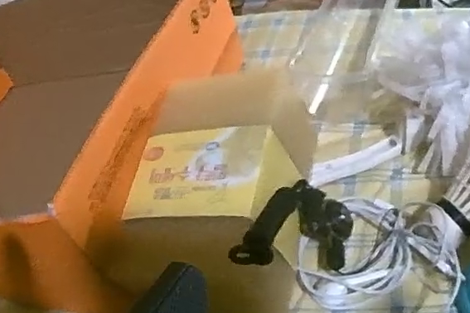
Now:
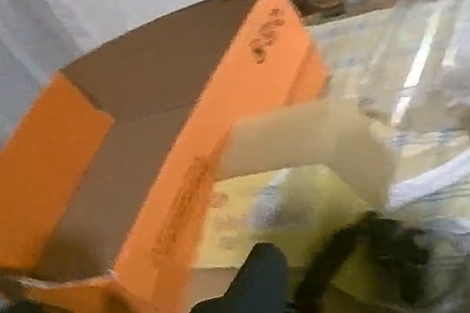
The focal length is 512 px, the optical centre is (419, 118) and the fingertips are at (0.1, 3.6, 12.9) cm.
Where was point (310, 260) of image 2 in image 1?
[258, 211]
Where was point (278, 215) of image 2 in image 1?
[220, 169]
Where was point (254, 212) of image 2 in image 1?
[193, 166]
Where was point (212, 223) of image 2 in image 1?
[147, 175]
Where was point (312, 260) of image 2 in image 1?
[259, 210]
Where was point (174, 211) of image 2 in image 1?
[113, 158]
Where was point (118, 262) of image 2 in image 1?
[57, 199]
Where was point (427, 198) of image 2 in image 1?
[344, 180]
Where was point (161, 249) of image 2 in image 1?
[97, 194]
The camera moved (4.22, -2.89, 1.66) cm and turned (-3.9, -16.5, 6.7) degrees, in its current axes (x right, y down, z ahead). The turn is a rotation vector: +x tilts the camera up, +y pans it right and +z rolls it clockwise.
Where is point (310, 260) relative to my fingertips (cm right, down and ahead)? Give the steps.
In image 1: (258, 211)
Lens distortion: small
With the camera's turn undone = (258, 211) rotated by (3.9, 16.5, -6.7) degrees = (420, 181)
Disparity in x = 420 - 310 = 110 px
Pixels from centre = 420 - 419 = 1 px
Depth = (focal length · move right - pixels from centre · move ahead) / disparity = (512 · 4.22 - 1 · 1.66) / 110 = (2160.64 - 1.66) / 110 = 2158.98 / 110 = 19.6 cm
Right of the camera ≈ -4.4 cm
Down from the camera ≈ 5.7 cm
Offset = (right, down, depth) - fingertips = (-4.4, 5.7, 19.6) - (0.1, 3.6, 12.9) = (-4.5, 2.1, 6.7) cm
Between the fingers? no
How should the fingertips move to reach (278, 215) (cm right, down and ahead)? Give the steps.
In image 1: (220, 169)
Lens distortion: noticeable, but triangulation still works here
With the camera's turn undone = (220, 169) rotated by (3.9, 16.5, -6.7) degrees = (382, 145)
Disparity in x = 382 - 278 = 104 px
Pixels from centre = 382 - 419 = -37 px
Depth = (focal length · move right - pixels from centre · move ahead) / disparity = (512 · 4.22 - (-37) · 1.66) / 104 = (2160.64 - (-61.42)) / 104 = 2222.06 / 104 = 21.4 cm
Right of the camera ≈ -6.1 cm
Down from the camera ≈ 4.2 cm
Offset = (right, down, depth) - fingertips = (-6.1, 4.2, 21.4) - (0.1, 3.6, 12.9) = (-6.2, 0.6, 8.5) cm
Between the fingers? no
